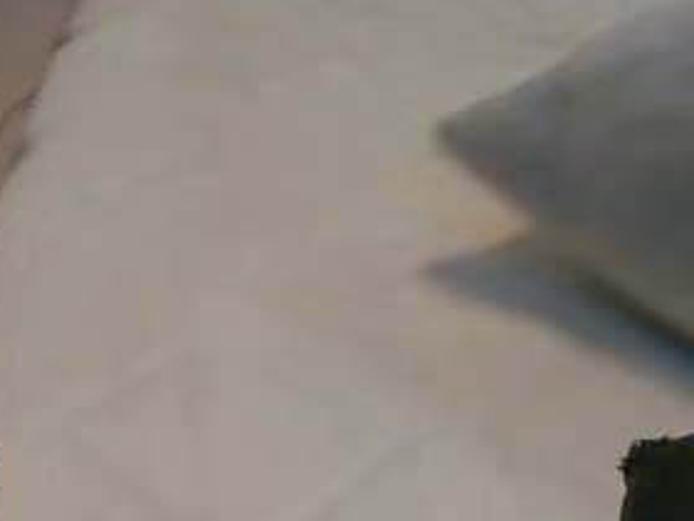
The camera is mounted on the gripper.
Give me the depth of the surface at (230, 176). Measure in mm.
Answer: 687 millimeters
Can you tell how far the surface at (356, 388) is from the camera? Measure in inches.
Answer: 19.0 inches
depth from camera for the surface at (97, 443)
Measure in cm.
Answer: 44.8 centimeters
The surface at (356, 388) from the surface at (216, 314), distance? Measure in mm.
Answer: 98 millimeters
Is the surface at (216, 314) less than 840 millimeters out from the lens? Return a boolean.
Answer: True
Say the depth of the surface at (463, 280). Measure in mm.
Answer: 565 millimeters
